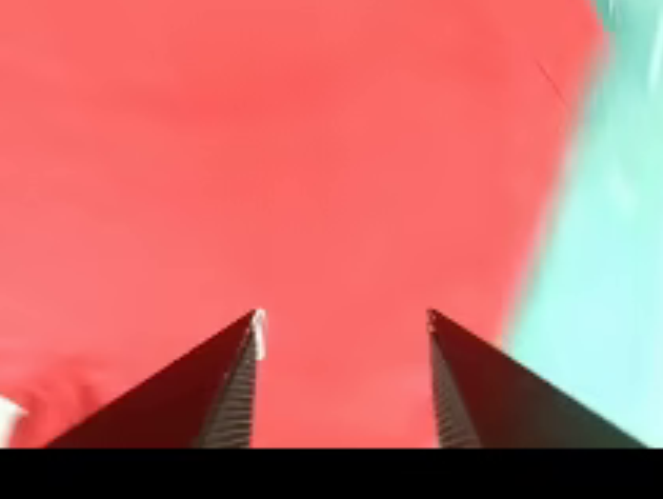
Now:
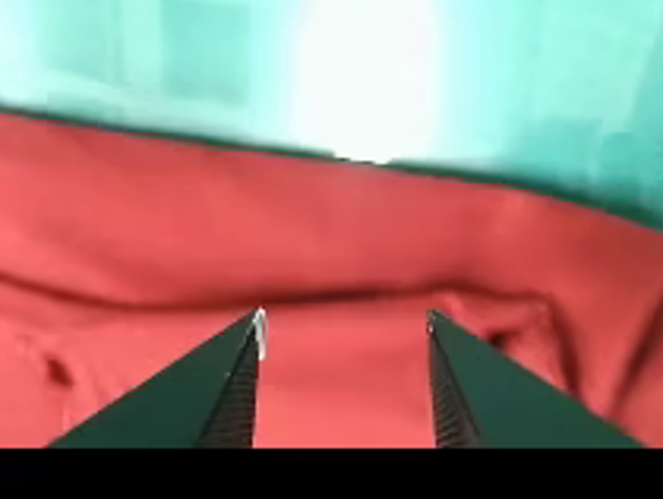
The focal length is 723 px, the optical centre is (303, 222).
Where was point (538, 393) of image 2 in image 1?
on the gripper
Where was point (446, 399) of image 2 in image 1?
on the gripper
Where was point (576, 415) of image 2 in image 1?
on the gripper
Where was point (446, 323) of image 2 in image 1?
on the gripper
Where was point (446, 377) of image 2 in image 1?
on the gripper
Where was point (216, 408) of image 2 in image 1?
on the gripper
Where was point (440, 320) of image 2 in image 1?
on the gripper
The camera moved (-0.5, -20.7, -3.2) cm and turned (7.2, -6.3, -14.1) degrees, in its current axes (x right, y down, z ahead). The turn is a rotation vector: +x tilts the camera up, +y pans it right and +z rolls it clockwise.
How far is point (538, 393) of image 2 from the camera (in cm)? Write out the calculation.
In image 1: it moves with the camera, so can't triangulate
Estimated depth ≈ 11.9 cm
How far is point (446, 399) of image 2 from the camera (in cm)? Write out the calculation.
In image 1: it moves with the camera, so can't triangulate
Estimated depth ≈ 14.3 cm
